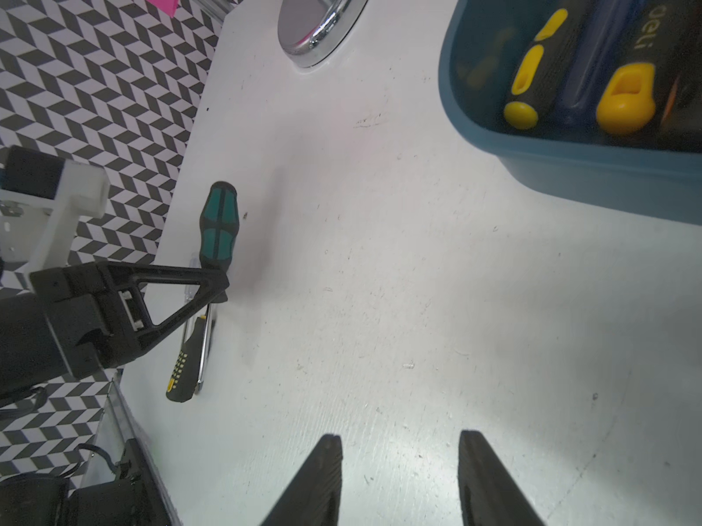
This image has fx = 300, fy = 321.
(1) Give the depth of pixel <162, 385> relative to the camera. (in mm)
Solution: 412
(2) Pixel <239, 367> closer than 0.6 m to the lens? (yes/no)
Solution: Yes.
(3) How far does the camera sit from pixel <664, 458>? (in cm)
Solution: 9.3
